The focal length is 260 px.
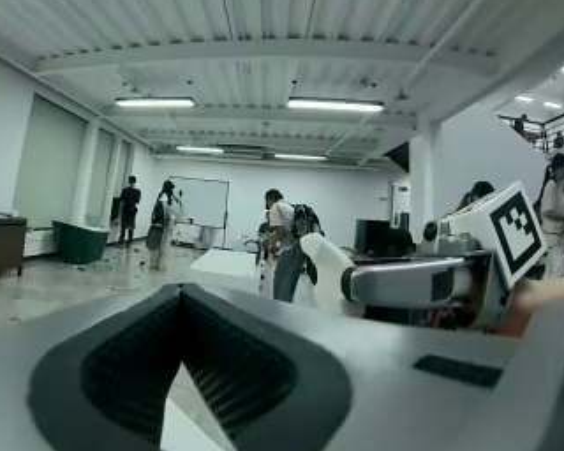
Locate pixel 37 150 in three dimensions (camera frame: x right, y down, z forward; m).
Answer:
(-3.593, -0.978, 2.739)

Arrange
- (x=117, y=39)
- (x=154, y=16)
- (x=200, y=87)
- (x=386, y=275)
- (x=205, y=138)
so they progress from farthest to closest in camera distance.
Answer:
(x=205, y=138) → (x=200, y=87) → (x=117, y=39) → (x=154, y=16) → (x=386, y=275)

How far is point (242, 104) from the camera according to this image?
4131mm

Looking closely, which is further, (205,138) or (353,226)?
(353,226)

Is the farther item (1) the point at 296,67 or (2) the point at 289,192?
(2) the point at 289,192

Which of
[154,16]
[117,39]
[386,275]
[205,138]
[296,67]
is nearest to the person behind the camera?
[386,275]

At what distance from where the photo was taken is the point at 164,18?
181.3 cm

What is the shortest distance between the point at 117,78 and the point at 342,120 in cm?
363.2

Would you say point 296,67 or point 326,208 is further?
point 326,208

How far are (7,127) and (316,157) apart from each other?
519.0 centimetres

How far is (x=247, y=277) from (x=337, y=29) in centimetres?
266.0

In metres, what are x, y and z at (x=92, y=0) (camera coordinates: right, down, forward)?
(-1.510, -1.950, 1.351)

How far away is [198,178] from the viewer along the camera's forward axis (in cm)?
485.4

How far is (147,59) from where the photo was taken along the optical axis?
2.19m

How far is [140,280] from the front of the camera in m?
3.65

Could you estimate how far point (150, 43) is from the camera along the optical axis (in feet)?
7.10

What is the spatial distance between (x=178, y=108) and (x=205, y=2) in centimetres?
261.2

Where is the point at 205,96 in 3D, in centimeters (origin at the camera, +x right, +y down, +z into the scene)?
(-110.3, -201.2, 370.4)

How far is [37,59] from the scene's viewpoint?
2.00 m

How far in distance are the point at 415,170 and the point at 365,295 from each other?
5.15 meters

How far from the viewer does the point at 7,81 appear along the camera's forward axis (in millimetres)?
1802

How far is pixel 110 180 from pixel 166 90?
7.470 feet

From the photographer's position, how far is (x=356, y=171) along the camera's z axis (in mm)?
5567
